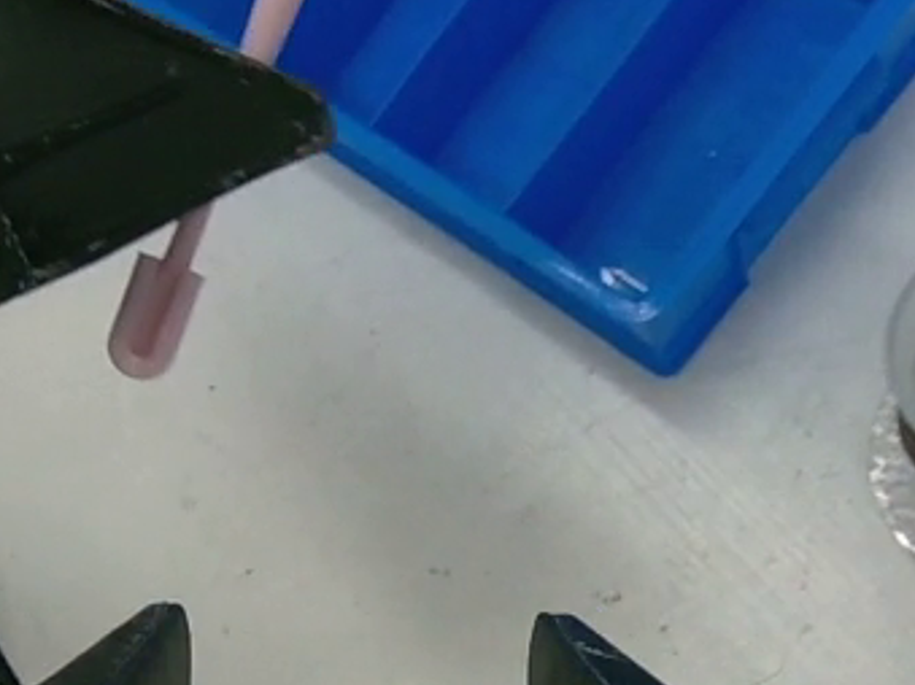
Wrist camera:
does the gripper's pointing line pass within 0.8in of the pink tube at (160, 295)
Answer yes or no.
No.

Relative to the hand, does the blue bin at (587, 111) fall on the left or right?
Right.

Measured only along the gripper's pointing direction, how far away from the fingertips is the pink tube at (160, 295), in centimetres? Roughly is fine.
Around 11cm.

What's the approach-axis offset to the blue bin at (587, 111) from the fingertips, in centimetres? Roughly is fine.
Around 33cm.

